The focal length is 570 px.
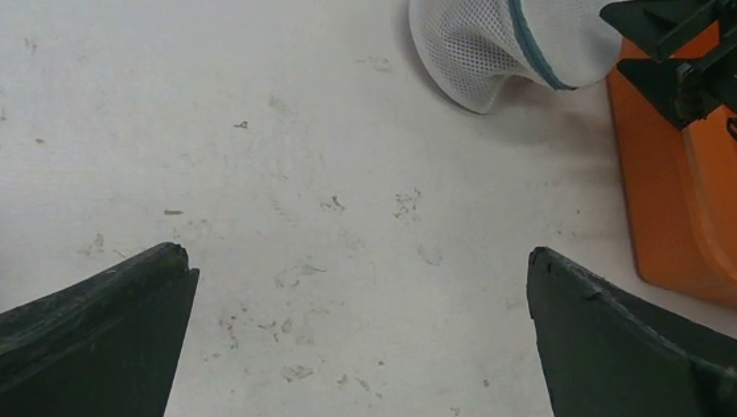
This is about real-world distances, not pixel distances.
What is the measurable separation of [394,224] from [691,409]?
0.41 metres

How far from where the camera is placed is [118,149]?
399mm

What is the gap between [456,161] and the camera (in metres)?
0.53

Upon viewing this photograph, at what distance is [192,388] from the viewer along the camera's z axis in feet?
1.19

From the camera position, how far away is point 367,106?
1.686 ft

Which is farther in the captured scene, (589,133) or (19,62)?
(589,133)

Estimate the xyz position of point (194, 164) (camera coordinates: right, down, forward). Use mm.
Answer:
(-127, -33, 420)

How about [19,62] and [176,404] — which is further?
[19,62]

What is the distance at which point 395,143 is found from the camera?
20.10 inches

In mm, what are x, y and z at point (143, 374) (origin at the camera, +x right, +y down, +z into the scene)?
(-47, 34, 120)

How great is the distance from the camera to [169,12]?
459 millimetres

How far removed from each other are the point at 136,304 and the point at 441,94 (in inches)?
18.82

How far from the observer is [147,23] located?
446 mm

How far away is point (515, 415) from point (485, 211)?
0.18 metres

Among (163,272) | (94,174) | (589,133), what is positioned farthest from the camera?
(589,133)

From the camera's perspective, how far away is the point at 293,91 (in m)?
0.48

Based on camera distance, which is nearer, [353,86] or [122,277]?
[122,277]

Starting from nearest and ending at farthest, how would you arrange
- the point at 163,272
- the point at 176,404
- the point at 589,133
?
the point at 163,272 < the point at 176,404 < the point at 589,133

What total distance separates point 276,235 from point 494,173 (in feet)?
0.77

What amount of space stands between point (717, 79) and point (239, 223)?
0.39 meters

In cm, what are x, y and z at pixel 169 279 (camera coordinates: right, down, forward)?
(-4.6, 1.6, 13.4)

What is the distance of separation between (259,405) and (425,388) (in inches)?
5.04

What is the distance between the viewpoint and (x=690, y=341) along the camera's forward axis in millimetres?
84
